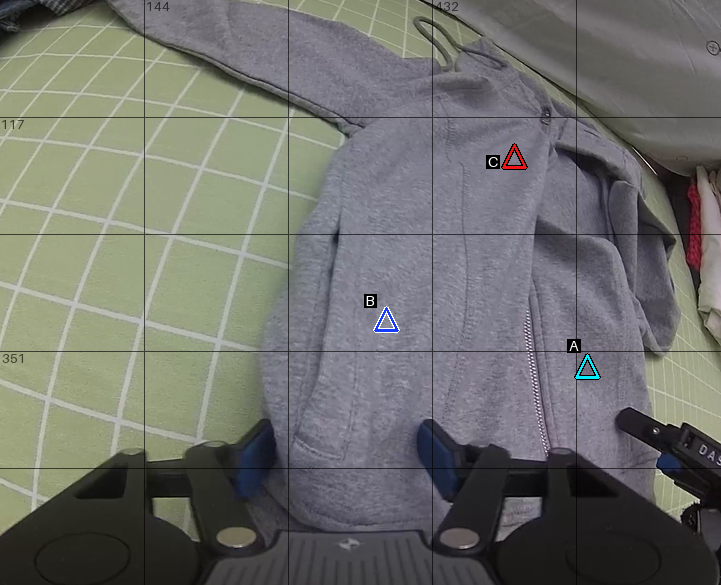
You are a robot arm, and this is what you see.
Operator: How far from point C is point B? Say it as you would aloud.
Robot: Eight inches.
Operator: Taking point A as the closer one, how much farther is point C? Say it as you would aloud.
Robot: Two inches.
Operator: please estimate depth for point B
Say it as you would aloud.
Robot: Six inches.
